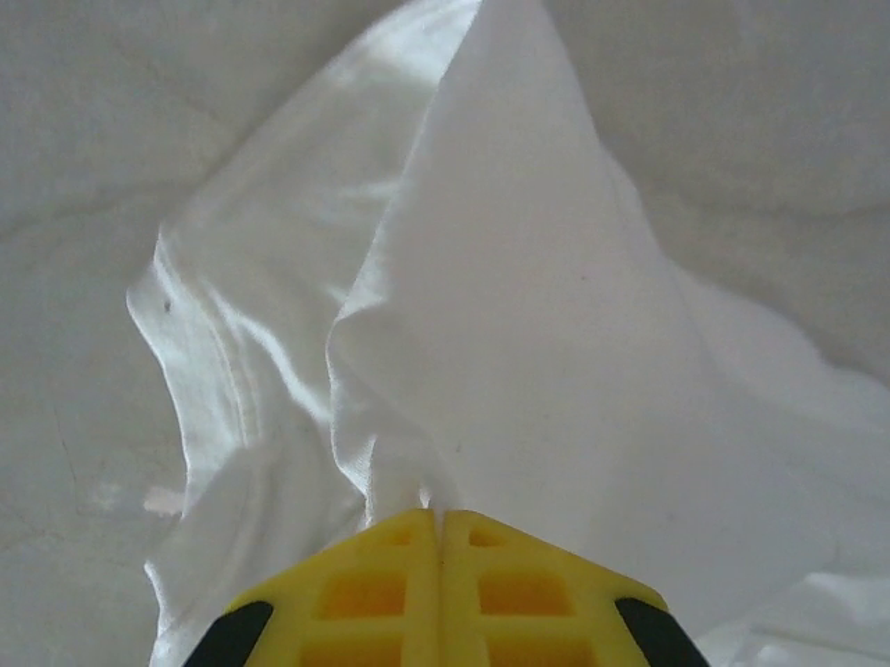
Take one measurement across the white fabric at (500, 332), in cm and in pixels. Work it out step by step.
Physical span ≈ 26.0 cm
Opposite edges: (143, 332), (797, 332)
Span in the image = 797 − 143 = 654 px
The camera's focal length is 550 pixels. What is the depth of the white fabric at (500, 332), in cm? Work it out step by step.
Distance from the camera = focal length × physical span / span in the image = 550 × 26.0 / 654 = 21.9 cm
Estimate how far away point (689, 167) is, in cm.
21.2
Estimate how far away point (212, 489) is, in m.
0.200
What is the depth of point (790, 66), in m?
0.212
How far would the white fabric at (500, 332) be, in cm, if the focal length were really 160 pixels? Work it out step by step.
Distance from the camera = focal length × physical span / span in the image = 160 × 26.0 / 654 = 6.4 cm
